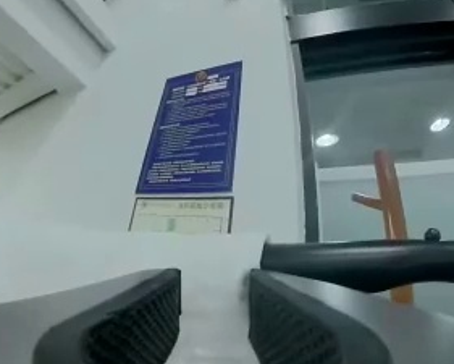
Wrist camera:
- Could you tell me how far apart the point at (183, 20) and the point at (283, 78) really are?
Options: 49 inches | 153 inches | 28 inches | 87 inches
- 28 inches
- For this image, determine the depth of the point at (344, 96).
Options: 40 inches | 77 inches
- 40 inches
- Could you estimate how far the point at (386, 94) is from the camera?
Options: 119 inches | 38 inches | 67 inches
- 38 inches
- farther from camera: the point at (283, 78) than the point at (60, 151)?
Options: Yes | No
- No
